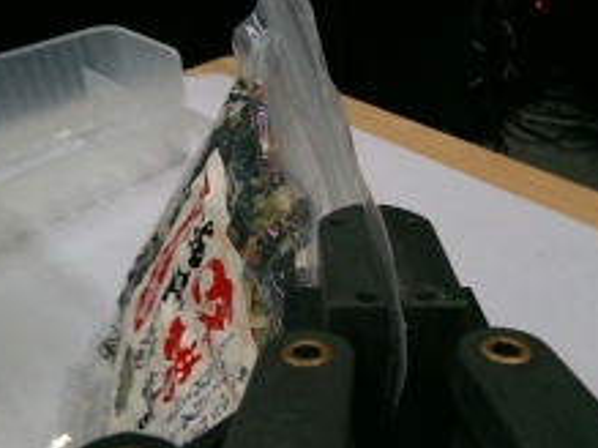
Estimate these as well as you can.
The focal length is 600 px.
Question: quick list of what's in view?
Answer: plastic bag, clear tub, table, gripper, cables

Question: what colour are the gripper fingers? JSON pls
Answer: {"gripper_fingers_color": "black"}

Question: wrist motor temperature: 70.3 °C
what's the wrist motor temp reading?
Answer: The wrist motor is reading 70.3 °C.

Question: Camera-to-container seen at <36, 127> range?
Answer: 56.9 centimeters

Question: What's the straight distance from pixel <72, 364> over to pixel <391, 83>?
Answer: 165.0 centimeters

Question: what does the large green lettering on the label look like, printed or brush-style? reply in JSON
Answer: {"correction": "the large lettering is red, not green", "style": "brush-style"}

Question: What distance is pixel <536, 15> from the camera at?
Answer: 195.9 centimeters

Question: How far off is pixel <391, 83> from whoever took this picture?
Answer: 185.4 centimeters

